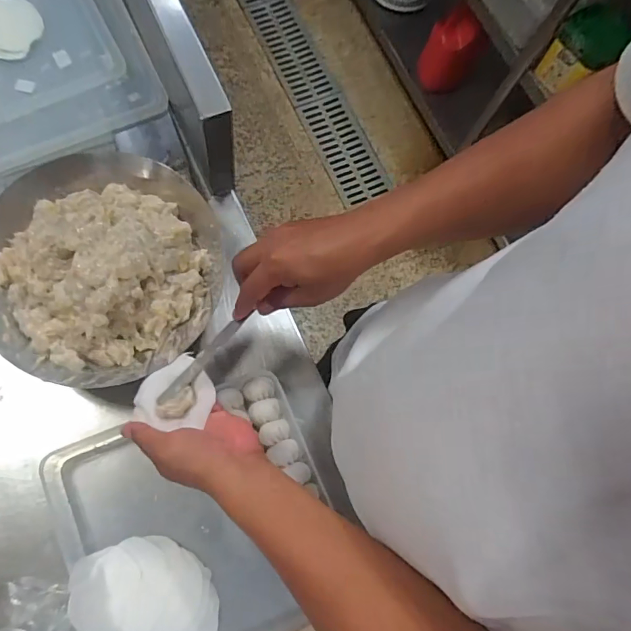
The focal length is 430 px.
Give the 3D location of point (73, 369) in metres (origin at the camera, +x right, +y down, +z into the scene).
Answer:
(-0.281, 0.063, 0.457)

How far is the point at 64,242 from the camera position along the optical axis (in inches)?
18.49

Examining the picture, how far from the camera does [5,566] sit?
419mm

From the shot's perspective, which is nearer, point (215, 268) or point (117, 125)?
point (215, 268)

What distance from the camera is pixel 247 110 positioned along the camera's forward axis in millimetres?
1719

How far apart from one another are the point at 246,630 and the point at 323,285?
1.290ft

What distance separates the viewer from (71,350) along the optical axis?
0.461 m

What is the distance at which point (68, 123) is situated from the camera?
0.632 m

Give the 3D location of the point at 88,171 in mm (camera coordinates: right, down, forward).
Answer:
(-288, -178, 529)

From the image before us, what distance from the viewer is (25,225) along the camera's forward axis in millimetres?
506

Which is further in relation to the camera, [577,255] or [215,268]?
[215,268]

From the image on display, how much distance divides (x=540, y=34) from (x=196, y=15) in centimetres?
129.2

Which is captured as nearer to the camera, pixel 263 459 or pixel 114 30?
pixel 263 459

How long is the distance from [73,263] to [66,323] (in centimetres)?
7.0

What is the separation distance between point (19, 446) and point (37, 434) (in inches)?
1.02

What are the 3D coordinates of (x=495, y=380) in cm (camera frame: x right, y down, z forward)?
(9.0, 3.6, 24.4)

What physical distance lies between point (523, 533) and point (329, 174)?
63.62 inches

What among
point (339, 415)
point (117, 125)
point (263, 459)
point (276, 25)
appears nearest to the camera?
point (263, 459)

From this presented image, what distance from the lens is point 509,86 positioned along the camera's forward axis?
130.0cm

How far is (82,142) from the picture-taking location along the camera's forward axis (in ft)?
2.077

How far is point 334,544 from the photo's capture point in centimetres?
32.4

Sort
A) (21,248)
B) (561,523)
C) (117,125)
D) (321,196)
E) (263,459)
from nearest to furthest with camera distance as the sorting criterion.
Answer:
(561,523)
(263,459)
(21,248)
(117,125)
(321,196)

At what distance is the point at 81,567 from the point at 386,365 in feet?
1.287
